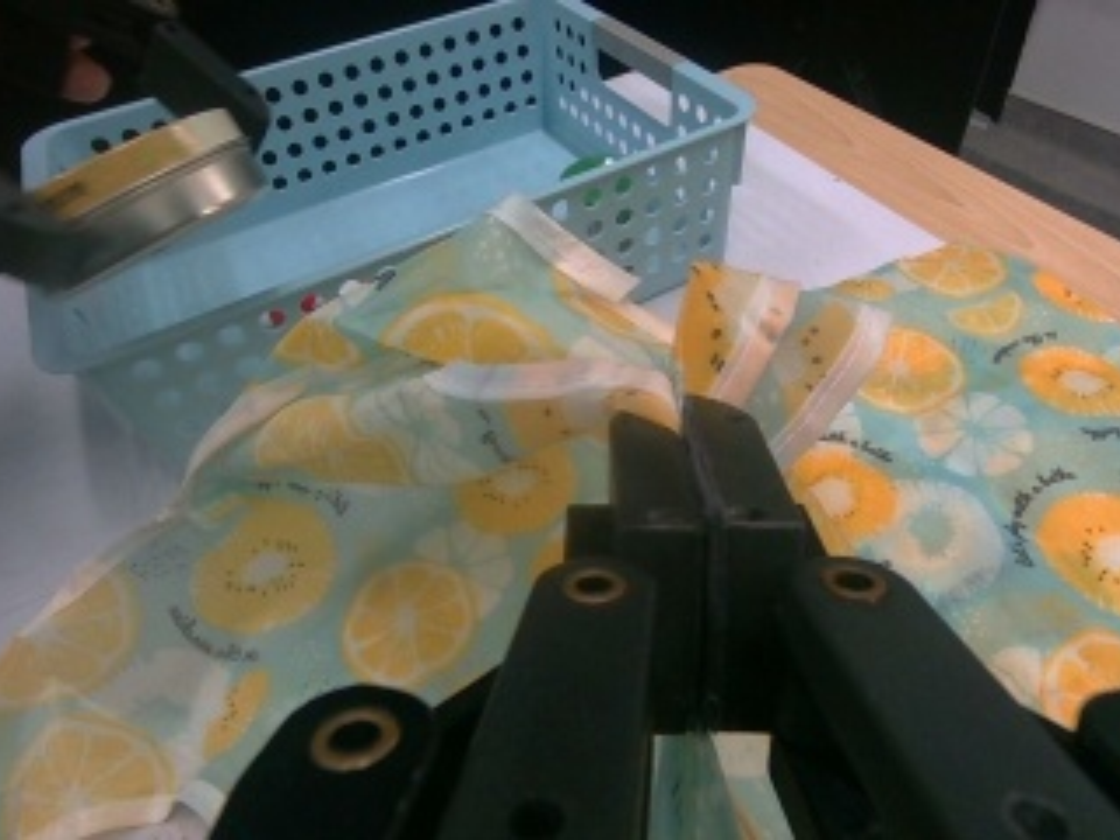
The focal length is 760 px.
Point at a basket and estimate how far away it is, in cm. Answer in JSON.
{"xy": [442, 113], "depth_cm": 46.2}
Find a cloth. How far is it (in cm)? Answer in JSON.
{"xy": [1118, 530], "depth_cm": 26.0}
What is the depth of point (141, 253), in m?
0.19
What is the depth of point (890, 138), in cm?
50.5
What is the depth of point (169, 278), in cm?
41.6
